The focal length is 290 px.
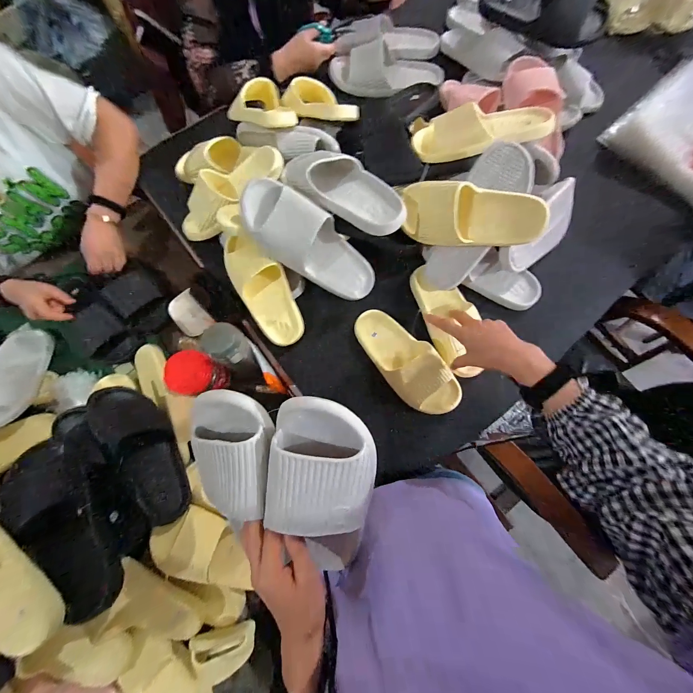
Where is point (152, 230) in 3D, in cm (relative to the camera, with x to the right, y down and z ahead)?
(-50.0, -29.8, 75.8)

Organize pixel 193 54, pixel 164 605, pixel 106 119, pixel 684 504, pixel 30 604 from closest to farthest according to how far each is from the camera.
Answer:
pixel 684 504 < pixel 30 604 < pixel 164 605 < pixel 106 119 < pixel 193 54

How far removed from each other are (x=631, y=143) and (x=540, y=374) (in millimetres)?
697

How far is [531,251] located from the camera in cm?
57.2

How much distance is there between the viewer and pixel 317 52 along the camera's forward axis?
28.04 inches

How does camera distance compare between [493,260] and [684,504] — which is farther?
[493,260]

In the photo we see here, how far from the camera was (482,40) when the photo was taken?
73.2 centimetres

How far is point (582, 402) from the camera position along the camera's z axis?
0.343 m

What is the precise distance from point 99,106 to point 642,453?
1092 millimetres

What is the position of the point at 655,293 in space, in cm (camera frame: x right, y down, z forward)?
(80.8, -13.8, 77.0)

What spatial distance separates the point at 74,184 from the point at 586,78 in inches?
48.86

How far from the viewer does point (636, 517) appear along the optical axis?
0.259 m

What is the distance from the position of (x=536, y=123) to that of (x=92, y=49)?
2105mm

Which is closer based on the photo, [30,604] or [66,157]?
[30,604]

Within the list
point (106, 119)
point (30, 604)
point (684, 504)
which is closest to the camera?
point (684, 504)

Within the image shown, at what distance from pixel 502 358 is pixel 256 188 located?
1.583ft

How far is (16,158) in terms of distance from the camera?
0.616 m

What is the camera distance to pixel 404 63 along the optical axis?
72.6cm

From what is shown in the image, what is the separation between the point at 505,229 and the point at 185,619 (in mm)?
875

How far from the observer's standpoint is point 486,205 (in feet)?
1.624

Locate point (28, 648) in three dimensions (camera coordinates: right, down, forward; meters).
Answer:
(-0.399, 0.378, 0.369)

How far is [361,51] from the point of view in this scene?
72.4 cm

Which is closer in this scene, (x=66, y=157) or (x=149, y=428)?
(x=149, y=428)
